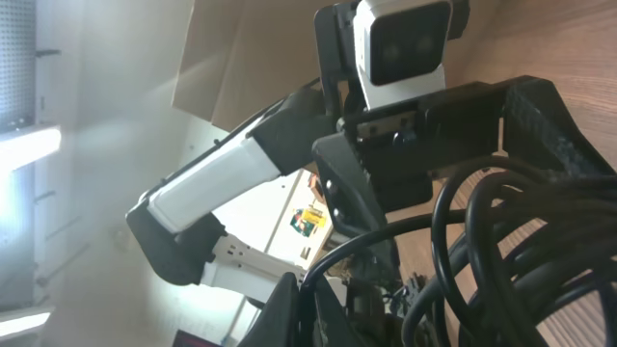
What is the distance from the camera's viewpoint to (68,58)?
2400 mm

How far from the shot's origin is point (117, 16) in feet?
7.633

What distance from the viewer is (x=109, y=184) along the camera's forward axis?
9.423 feet

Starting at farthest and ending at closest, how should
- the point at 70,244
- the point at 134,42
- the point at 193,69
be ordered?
the point at 70,244 → the point at 134,42 → the point at 193,69

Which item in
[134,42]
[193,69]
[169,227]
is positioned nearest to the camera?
[169,227]

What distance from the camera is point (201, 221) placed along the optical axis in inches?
16.33

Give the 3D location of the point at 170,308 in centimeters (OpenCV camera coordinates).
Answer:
(-144.7, 145.7, 332.2)

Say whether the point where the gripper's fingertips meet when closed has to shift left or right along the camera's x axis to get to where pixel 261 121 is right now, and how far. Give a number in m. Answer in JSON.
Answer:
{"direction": "left", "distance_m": 0.040}

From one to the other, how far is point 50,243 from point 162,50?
7.458 ft

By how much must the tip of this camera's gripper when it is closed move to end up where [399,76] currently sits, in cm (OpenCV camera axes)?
(5.4, -9.0, 8.5)

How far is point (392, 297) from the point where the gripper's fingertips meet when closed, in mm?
548

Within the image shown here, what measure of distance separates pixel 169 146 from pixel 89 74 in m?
0.822

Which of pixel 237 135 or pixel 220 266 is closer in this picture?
pixel 237 135

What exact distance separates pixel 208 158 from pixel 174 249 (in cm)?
13.5

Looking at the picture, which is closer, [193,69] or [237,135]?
[237,135]

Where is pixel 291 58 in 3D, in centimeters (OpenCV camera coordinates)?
(-3.8, -31.8, 86.7)

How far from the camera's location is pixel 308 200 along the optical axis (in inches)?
97.08

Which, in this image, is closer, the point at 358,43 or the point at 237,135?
the point at 358,43

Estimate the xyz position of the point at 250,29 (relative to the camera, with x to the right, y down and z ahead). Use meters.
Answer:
(-0.152, -0.395, 0.856)

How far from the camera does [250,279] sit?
41.4 centimetres

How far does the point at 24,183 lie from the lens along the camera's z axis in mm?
2576

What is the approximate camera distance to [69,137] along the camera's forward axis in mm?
2672

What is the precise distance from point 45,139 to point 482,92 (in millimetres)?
2972

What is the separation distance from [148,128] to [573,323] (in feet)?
9.375

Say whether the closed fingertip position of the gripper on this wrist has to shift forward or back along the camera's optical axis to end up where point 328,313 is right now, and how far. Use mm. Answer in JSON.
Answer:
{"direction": "back", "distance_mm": 28}

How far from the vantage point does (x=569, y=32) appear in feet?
1.521

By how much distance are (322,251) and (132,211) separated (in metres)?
2.190
